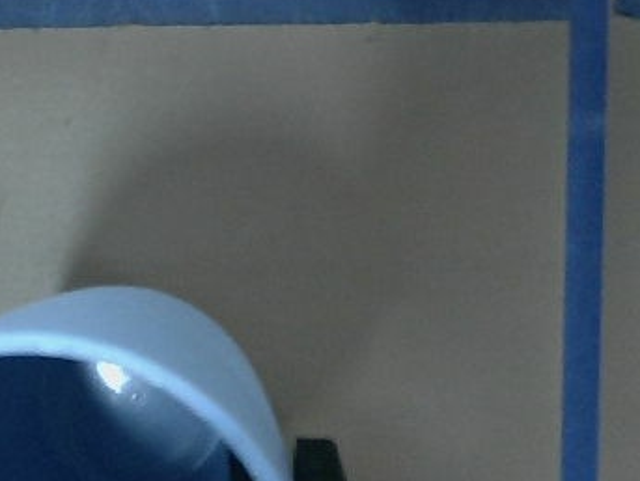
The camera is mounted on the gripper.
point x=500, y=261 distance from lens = 23.4 cm.
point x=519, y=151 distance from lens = 23.0 cm.
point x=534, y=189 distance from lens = 23.1 cm.
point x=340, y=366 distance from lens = 23.5 cm.
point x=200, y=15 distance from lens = 21.7 cm.
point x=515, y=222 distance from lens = 23.2 cm.
